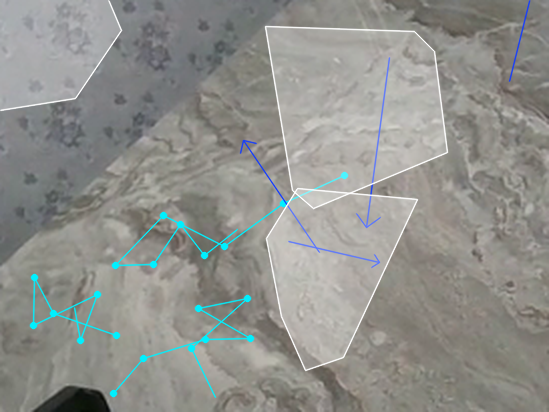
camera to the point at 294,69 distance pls 0.716 m.
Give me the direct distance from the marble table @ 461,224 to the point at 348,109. About 0.171 m, straight-line.
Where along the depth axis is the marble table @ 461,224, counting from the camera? That's 0.512 m.
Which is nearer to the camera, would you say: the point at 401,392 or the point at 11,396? Looks like the point at 401,392.
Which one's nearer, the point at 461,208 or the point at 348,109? The point at 461,208 is closer to the camera.
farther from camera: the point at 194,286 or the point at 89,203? The point at 89,203 is further away.
